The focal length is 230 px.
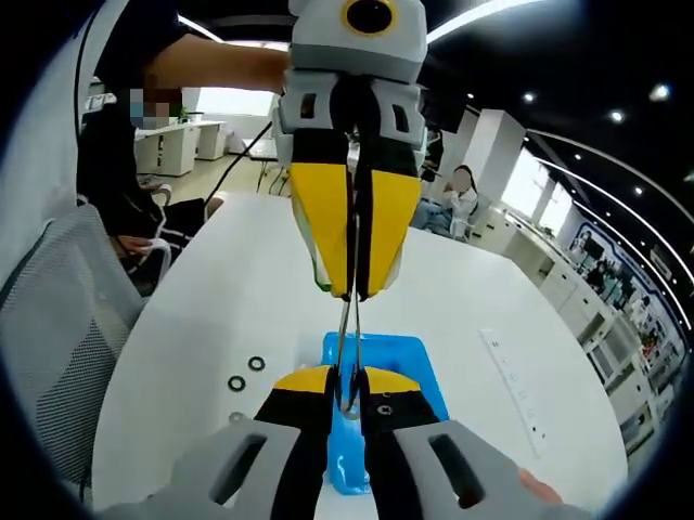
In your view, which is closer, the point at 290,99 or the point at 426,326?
the point at 290,99

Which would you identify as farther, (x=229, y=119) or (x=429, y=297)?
(x=229, y=119)

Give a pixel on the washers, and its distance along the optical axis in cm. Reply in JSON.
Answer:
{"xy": [235, 382], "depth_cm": 19.9}

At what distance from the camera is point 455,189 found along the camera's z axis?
6.713 feet

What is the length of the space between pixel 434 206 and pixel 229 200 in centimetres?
202.5

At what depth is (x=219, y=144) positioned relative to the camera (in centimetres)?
316.6

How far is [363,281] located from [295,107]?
0.279ft

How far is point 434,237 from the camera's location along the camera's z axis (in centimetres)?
74.7

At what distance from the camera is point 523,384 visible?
294 millimetres

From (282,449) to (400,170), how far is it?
10.4 cm

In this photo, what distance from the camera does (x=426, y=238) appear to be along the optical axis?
714mm

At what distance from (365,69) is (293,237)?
0.398 metres

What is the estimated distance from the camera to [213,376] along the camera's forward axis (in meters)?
0.193

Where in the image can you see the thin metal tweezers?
(349, 325)

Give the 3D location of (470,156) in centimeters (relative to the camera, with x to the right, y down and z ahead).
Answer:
(229.2, -205.2, 353.9)

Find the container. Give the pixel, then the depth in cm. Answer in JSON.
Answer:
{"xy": [407, 362], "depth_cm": 26.7}

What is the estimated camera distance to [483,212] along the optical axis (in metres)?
2.076

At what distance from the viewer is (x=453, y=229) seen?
2047 mm

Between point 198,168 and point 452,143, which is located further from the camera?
point 452,143

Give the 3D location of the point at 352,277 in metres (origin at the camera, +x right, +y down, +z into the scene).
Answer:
(0.002, 0.004, 0.082)
